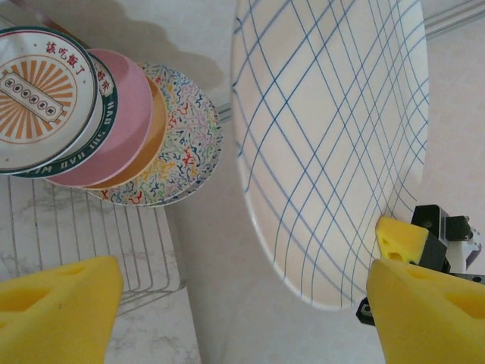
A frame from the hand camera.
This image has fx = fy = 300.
Vertically in the image, from the multicolour-squiggled plate located at (191, 145) to the dish rack located at (53, 225): up or down?
A: down B: up
A
Tell me whether the white plate located at (48, 80) is left or right of the pink plate located at (122, 147) in the image.
A: right B: left
B
In the wrist camera image, does the dish rack located at (53, 225) need to be moved right or left to be at the multicolour-squiggled plate located at (191, 145)?
A: left B: right
B
Would the fingertips undershoot the level of the pink plate located at (122, 147) were the gripper moved 20 inches forward along its axis?
A: Yes B: No
B
Compared to the white plate located at (48, 80), is the pink plate located at (122, 147) down or up on screen?
A: down B: up
A
Is 7 inches forward too far, in the sense that the gripper's fingertips would go past the dish rack located at (53, 225)?
A: No B: Yes
A
